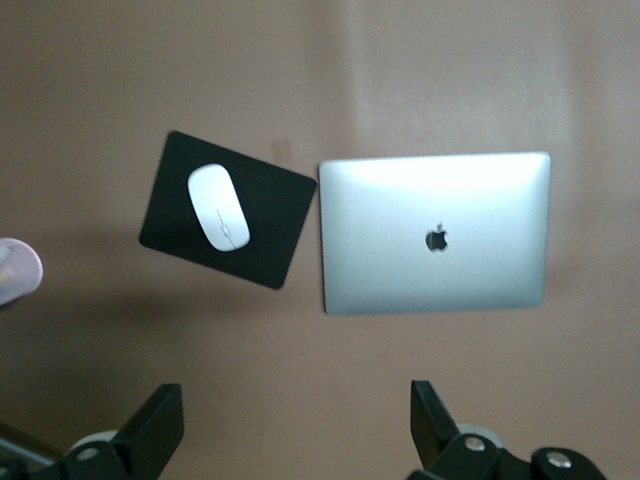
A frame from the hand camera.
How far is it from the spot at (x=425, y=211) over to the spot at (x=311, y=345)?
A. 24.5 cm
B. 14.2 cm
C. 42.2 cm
A

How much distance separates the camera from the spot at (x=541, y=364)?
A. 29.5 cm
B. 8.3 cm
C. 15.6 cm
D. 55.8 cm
D

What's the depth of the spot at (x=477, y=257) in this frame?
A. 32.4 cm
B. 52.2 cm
B

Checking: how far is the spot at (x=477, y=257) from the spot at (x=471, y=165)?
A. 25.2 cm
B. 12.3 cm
B

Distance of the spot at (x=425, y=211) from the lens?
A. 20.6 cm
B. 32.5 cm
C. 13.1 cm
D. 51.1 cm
D

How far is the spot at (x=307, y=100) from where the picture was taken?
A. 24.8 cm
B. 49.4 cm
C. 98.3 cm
B

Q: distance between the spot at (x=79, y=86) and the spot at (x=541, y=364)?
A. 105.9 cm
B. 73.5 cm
B

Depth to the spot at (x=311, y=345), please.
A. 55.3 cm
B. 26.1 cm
A

